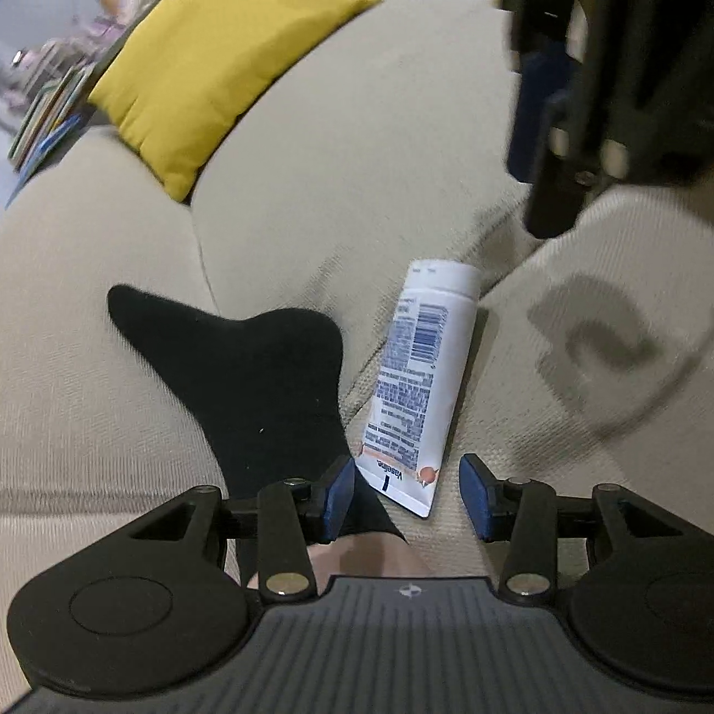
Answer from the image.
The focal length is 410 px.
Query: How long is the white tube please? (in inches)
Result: 4.4
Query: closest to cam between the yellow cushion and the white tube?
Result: white tube
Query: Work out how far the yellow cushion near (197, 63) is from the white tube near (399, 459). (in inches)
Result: 25.6
